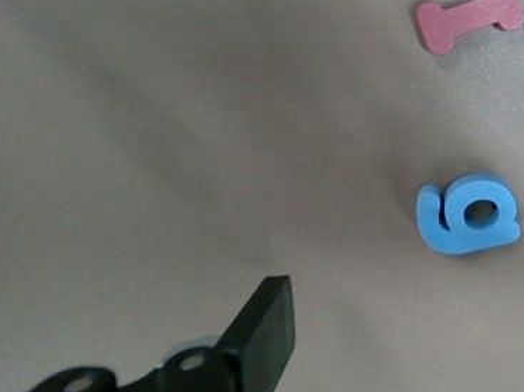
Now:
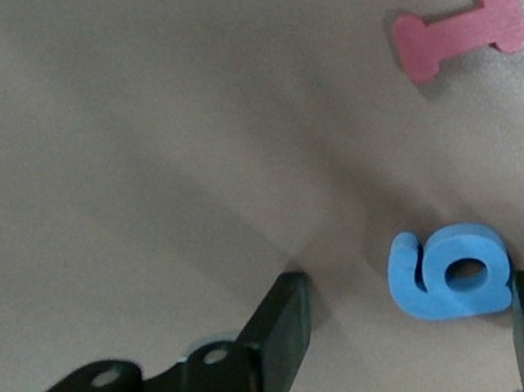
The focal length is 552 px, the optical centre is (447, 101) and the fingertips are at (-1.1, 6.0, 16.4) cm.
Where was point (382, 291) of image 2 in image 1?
[411, 231]
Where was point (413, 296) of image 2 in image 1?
[438, 235]
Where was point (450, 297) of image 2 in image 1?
[469, 234]
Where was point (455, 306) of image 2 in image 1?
[473, 240]
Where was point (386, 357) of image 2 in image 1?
[411, 286]
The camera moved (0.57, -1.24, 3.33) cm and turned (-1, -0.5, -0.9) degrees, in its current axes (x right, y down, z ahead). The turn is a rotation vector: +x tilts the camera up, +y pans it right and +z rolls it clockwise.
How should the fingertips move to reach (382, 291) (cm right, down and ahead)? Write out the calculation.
In image 1: (411, 231)
Lens distortion: small
With the camera's turn undone = (411, 231) rotated by (1, 0.5, 0.9) degrees = (414, 220)
Shift in y = 220 - 291 = -71 px
Pixels from centre = 220 - 101 = 119 px
Depth = (focal length * move down - pixels from centre * move ahead) / shift = (552 * (-1.24) - 119 * 3.33) / (-71) = (-684.48 - 396.27) / (-71) = -1080.75 / (-71) = 15.2 cm
Right of the camera = (x - centre x) * depth / focal length = (382 - 447) * 15.2 / 552 = -1.8 cm
Down from the camera = (y - centre y) * depth / focal length = (291 - 101) * 15.2 / 552 = 5.2 cm
From the fingertips = (right, down, depth) - fingertips = (-1.8, 5.2, 15.2) - (-1.1, 6.0, 16.4) = (-0.7, -0.8, -1.2) cm
If I closed now, would that point be between the fingertips? yes
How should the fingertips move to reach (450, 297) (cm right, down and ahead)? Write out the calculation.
In image 1: (469, 234)
Lens distortion: small
With the camera's turn undone = (469, 234) rotated by (1, 0.5, 0.9) degrees = (472, 224)
Shift in y = 224 - 297 = -73 px
Pixels from centre = 224 - 101 = 123 px
Depth = (focal length * move down - pixels from centre * move ahead) / shift = (552 * (-1.24) - 123 * 3.33) / (-73) = (-684.48 - 409.59) / (-73) = -1094.07 / (-73) = 15.0 cm
Right of the camera = (x - centre x) * depth / focal length = (450 - 447) * 15.0 / 552 = 0.1 cm
Down from the camera = (y - centre y) * depth / focal length = (297 - 101) * 15.0 / 552 = 5.3 cm
From the fingertips = (right, down, depth) - fingertips = (0.1, 5.3, 15.0) - (-1.1, 6.0, 16.4) = (1.2, -0.7, -1.4) cm
If I closed now, would that point be between the fingertips? yes
